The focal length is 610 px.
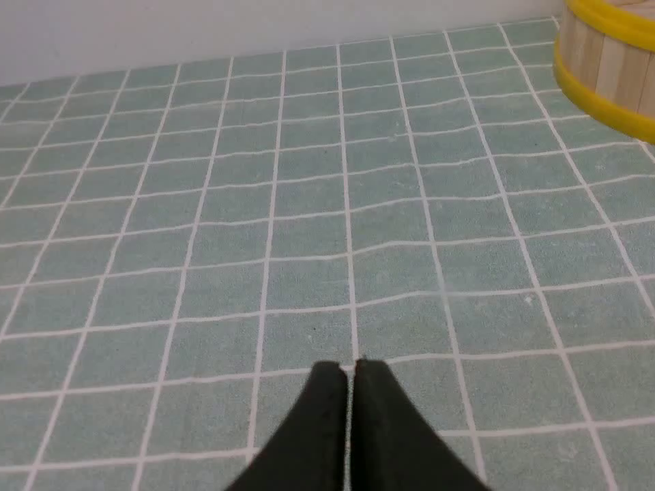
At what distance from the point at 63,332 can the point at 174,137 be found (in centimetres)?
19.0

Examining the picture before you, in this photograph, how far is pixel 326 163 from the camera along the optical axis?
1.356ft

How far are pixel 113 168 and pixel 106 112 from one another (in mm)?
87

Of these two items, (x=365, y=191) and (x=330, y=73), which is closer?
(x=365, y=191)

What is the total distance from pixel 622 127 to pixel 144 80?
38.2cm

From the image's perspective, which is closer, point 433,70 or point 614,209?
point 614,209

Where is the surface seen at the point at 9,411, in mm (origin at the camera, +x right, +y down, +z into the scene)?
(-148, 78, 291)

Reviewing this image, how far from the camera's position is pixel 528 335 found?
11.18 inches

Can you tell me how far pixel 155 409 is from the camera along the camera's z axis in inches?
11.04

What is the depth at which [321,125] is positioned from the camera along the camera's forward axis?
0.453m

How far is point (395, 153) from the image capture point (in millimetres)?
413

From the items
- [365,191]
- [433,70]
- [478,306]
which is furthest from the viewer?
[433,70]

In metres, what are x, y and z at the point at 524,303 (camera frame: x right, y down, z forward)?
(0.096, 0.028, 0.299)

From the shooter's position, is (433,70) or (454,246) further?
(433,70)

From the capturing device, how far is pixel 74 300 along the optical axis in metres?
0.342

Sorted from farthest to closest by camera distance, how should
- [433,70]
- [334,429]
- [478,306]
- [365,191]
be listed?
1. [433,70]
2. [365,191]
3. [478,306]
4. [334,429]

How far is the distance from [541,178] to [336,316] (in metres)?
0.159

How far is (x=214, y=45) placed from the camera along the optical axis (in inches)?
21.71

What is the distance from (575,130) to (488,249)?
132mm

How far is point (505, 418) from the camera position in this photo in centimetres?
25.3

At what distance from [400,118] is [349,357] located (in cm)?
21.9

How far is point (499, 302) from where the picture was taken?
0.988 ft

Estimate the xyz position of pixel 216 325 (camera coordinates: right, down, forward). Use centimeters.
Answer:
(-5.6, 4.1, 31.4)
